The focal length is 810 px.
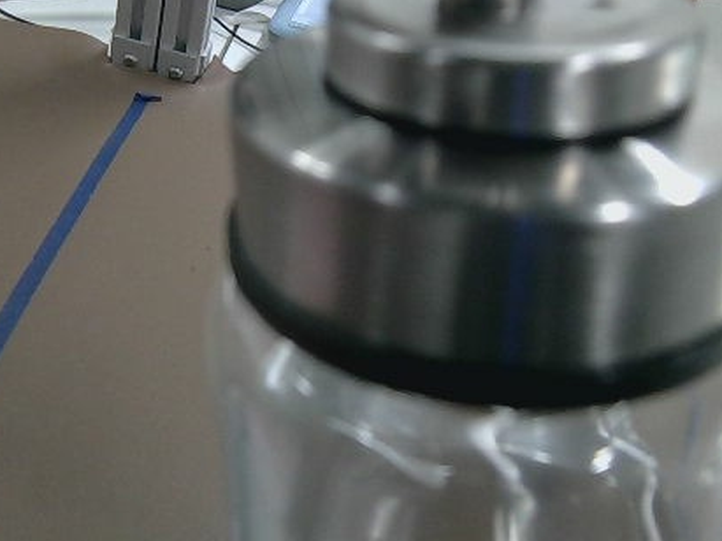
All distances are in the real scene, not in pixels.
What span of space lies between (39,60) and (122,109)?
0.08m

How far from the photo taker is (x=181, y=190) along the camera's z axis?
1.624 feet

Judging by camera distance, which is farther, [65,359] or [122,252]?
[122,252]

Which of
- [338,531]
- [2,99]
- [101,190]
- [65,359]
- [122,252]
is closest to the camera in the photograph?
[338,531]

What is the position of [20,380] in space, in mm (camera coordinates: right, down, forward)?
(-151, 48, 367)

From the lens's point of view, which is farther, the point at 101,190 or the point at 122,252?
the point at 101,190

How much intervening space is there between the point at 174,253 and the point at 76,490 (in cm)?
15.2

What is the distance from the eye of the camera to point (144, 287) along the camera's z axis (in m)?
0.43

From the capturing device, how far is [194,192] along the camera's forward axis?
0.50 metres

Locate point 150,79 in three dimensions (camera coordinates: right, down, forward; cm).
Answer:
(-14.9, -13.4, 56.7)

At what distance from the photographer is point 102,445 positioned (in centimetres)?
35.3

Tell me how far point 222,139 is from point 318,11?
0.43m

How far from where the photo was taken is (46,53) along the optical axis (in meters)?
0.57

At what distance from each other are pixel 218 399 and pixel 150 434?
36 millimetres

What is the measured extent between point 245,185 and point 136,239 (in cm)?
11.9

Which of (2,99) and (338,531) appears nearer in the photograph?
(338,531)

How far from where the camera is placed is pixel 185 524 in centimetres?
33.6

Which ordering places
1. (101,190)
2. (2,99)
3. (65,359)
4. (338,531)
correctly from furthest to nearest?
(2,99) → (101,190) → (65,359) → (338,531)

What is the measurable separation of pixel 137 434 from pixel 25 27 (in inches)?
14.36

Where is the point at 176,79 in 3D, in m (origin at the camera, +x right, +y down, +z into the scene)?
(-0.132, -0.136, 0.575)

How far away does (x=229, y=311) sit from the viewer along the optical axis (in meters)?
0.35

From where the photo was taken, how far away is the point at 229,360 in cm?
33.1

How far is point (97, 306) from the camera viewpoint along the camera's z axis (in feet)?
1.34
